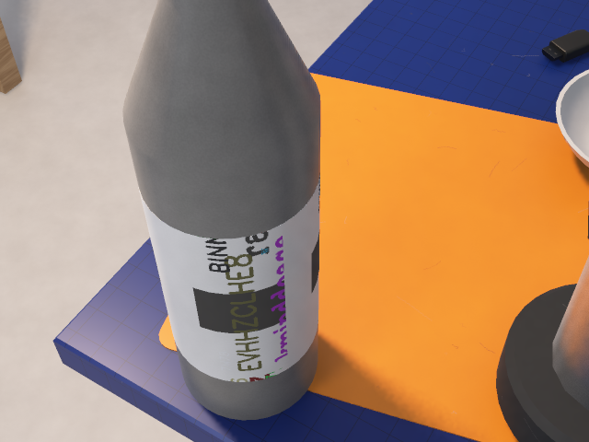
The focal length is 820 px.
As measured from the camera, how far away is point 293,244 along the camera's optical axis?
0.336 meters

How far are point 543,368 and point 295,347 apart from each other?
12.5cm

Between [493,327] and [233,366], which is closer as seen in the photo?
[233,366]

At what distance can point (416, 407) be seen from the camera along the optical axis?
43.3 cm

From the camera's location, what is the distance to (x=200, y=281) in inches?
13.40

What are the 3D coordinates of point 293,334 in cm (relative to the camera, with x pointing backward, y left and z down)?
(-38.5, 0.1, 5.4)

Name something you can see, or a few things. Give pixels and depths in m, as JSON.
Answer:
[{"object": "plug", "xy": [568, 46], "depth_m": 0.617}]

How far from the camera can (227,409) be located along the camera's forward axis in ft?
1.388

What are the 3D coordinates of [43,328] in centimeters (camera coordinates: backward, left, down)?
(-133.5, 41.0, 17.5)

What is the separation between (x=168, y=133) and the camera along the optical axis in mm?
286

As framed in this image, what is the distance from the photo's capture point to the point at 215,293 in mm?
344

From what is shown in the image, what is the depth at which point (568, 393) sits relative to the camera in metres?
0.398

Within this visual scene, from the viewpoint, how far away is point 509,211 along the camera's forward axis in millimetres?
522

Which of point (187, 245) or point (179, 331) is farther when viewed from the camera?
point (179, 331)

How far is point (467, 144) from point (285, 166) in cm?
29.3

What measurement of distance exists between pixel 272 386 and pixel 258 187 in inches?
5.73

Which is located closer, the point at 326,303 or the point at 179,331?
the point at 179,331

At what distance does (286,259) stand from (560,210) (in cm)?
25.3
